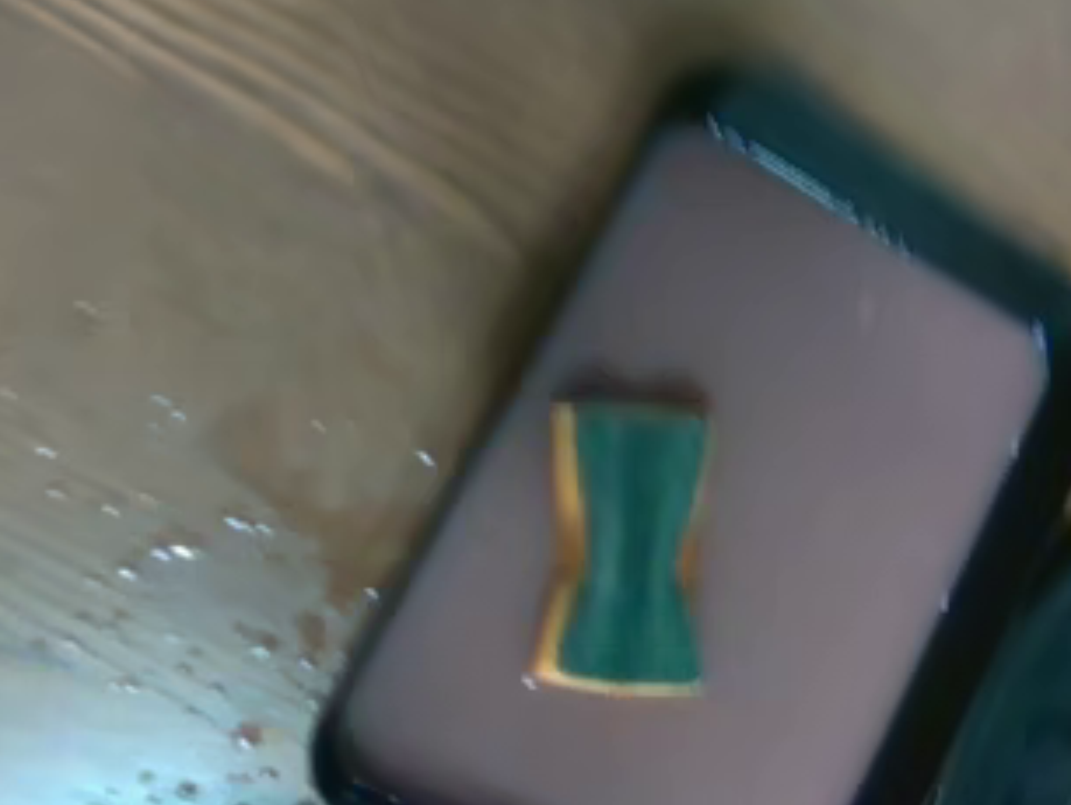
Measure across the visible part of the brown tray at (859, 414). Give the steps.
Real size: about 19.7 cm
Edge pixels: (490, 414), (989, 653)
Apparent size = sqrt((989 - 490)^2 + (653 - 414)^2) = 553 px
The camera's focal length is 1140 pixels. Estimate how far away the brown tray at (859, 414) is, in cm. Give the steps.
Distance = focal length * real size / apparent size = 1140 * 19.7 / 553 = 40.6 cm
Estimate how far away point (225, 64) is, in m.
0.38
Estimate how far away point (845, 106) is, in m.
0.42
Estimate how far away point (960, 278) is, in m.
0.42
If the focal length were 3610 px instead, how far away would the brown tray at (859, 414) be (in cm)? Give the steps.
Distance = focal length * real size / apparent size = 3610 * 19.7 / 553 = 128.6 cm
